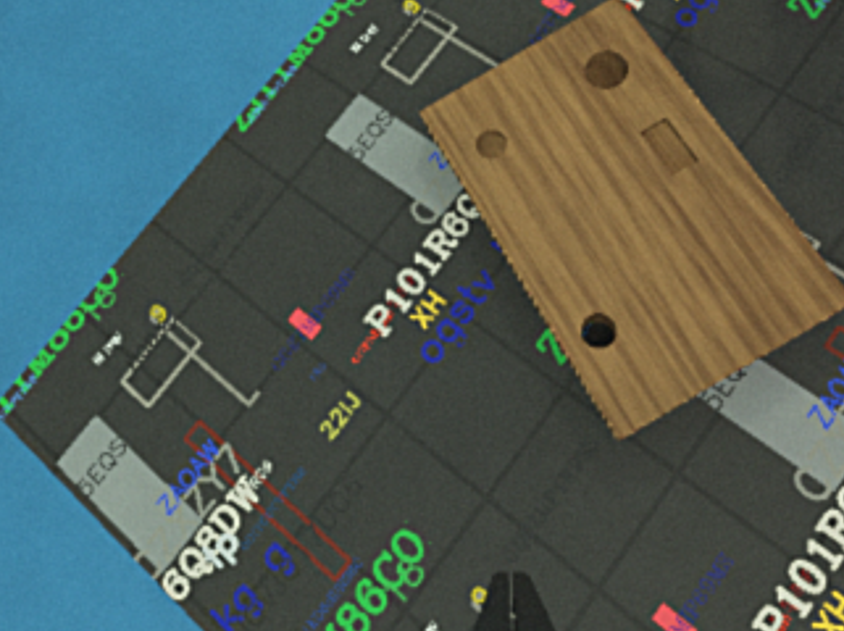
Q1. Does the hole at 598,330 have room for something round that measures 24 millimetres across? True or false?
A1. False

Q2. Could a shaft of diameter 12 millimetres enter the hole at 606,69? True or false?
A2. True

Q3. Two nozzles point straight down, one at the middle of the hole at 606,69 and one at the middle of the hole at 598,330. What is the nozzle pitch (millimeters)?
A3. 113 millimetres

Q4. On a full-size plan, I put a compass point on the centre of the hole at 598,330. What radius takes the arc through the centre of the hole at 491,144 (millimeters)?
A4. 91 millimetres

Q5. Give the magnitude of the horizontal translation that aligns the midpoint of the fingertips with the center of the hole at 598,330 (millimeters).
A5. 64 millimetres

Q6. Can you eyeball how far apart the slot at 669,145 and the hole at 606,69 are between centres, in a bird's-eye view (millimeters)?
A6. 44 millimetres

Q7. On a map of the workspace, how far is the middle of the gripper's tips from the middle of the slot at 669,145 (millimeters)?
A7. 146 millimetres

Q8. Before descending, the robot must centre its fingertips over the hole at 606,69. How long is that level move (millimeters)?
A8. 176 millimetres

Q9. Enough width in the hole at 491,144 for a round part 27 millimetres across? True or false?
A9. False

